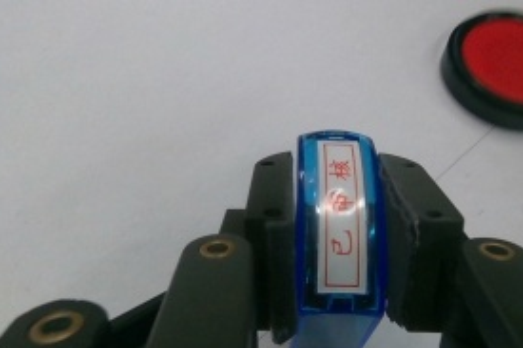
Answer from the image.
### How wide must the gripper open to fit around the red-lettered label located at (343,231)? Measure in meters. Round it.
0.01 meters

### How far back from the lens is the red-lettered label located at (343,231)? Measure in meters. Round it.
0.10 meters

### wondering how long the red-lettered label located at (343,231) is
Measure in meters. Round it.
0.04 meters

